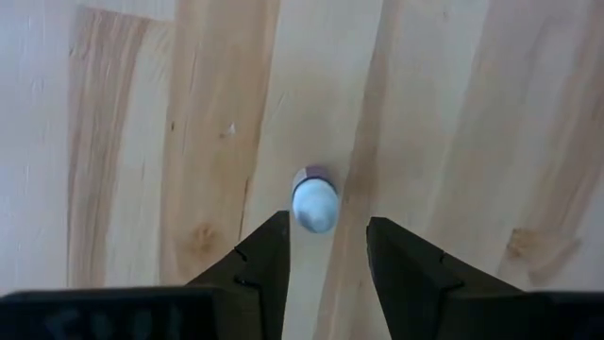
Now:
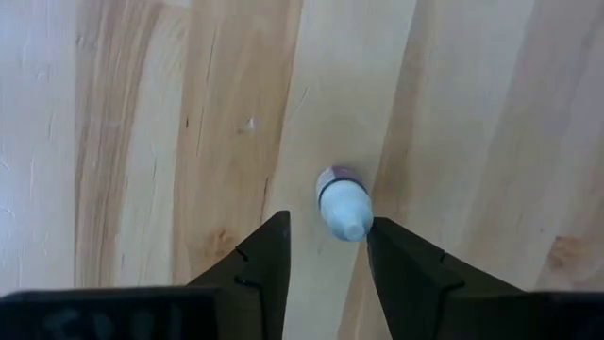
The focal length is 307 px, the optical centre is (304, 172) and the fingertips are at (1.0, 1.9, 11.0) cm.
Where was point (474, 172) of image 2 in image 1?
[436, 170]
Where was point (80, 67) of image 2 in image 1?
[73, 77]
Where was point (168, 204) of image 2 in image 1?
[155, 204]
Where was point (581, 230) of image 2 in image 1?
[536, 223]
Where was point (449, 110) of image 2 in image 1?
[413, 113]
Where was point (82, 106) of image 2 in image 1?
[75, 112]
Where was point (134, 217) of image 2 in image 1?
[124, 217]
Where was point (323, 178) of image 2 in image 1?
[297, 178]
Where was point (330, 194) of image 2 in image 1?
[302, 191]
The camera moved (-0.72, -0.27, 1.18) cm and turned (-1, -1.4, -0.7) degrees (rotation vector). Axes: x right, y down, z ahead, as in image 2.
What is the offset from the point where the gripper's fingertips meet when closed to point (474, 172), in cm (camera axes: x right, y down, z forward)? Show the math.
Same point in image 1: (436, 170)
Lens distortion: small
Without the rotation = (436, 170) rotated by (1, 1.4, 0.7) degrees = (445, 166)
Parallax in x = 445 - 474 = -29 px
Pixels from centre = 445 - 304 = 141 px
Depth = (focal length * move right - pixels from centre * move ahead) / parallax = (307 * (-0.72) - 141 * 1.18) / (-29) = (-221.04 - 166.38) / (-29) = -387.42 / (-29) = 13.4 cm
Right of the camera = (x - centre x) * depth / focal length = (474 - 304) * 13.4 / 307 = 7.4 cm
Down from the camera = (y - centre y) * depth / focal length = (172 - 172) * 13.4 / 307 = 0.0 cm
From the fingertips = (right, down, depth) - fingertips = (7.4, 0.0, 13.4) - (1.0, 1.9, 11.0) = (6.4, -1.9, 2.4) cm
If I closed now, would that point be between the fingertips? no
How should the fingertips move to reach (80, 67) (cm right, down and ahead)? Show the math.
Same point in image 1: (73, 77)
Lens distortion: small
Without the rotation = (73, 77) rotated by (1, 1.4, 0.7) degrees = (84, 70)
Parallax in x = 84 - 80 = 4 px, too small to triangulate
Estimated depth ≈ 12.3 cm
Right of the camera ≈ -9.1 cm
Down from the camera ≈ -4.3 cm
From the fingertips = (right, down, depth) - fingertips = (-9.1, -4.3, 12.3) - (1.0, 1.9, 11.0) = (-10.1, -6.2, 1.3) cm
If I closed now, would that point be between the fingertips? no
